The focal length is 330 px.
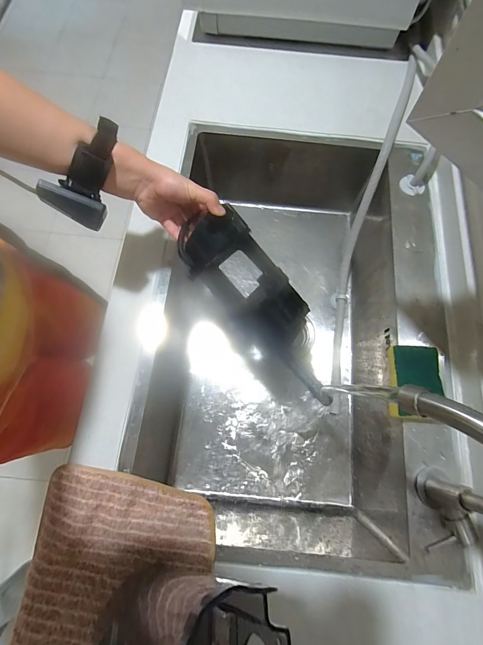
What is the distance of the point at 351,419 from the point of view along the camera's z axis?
24.55 inches

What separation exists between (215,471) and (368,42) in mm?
892

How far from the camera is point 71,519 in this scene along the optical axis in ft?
1.377

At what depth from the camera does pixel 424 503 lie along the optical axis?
1.397 ft

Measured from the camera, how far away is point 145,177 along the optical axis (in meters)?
0.374

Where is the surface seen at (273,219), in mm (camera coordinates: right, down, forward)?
(78, -242, 746)

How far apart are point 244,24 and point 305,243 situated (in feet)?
1.481

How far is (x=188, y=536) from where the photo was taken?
1.396 feet

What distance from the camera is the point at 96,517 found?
1.387 feet

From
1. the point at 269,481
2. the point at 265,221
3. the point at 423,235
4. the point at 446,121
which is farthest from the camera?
the point at 265,221

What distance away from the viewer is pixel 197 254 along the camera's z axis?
1.401 ft

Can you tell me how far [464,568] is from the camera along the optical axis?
0.402 metres

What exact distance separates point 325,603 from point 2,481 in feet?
3.675

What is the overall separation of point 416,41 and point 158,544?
3.179 ft

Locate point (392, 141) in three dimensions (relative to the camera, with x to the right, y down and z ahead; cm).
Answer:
(28.7, -34.3, 58.6)

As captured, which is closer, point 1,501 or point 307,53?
point 307,53

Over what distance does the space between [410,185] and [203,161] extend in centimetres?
39.8

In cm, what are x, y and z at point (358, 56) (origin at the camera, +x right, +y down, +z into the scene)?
(25.0, -56.6, 65.1)

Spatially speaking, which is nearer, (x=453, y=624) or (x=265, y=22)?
(x=453, y=624)

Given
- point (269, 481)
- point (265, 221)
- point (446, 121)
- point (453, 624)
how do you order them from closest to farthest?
point (446, 121), point (453, 624), point (269, 481), point (265, 221)

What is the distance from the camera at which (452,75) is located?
0.211 meters

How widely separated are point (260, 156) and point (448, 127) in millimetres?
451

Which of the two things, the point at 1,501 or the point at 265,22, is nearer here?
the point at 265,22
